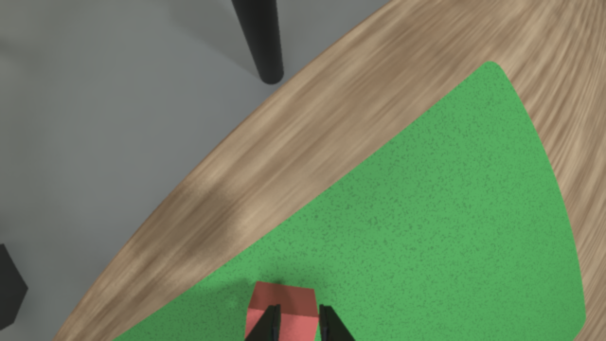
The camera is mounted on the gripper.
Query: Is the spot at (515,244) more than 3 in from where the picture was taken? Reply YES or NO.
Result: YES
Query: What's the z-distance of the block at (293,310) from the camera? No need to be exact. Tell me briefly.
Result: That's 6 in.
Query: Depth reading at the spot at (35,232)? No need to be exact. Tell me briefly.
Result: The spot at (35,232) sits about 36 in away.
Query: Tell me how far into the scene the spot at (572,180) sits, measured from the camera. No need to be exact. Tell me briefly.
Result: Maybe 7 in.
Query: How far is the spot at (475,296) from me, looking through this camera? No need to be exact. Tell me briefly.
Result: 7 in or so.
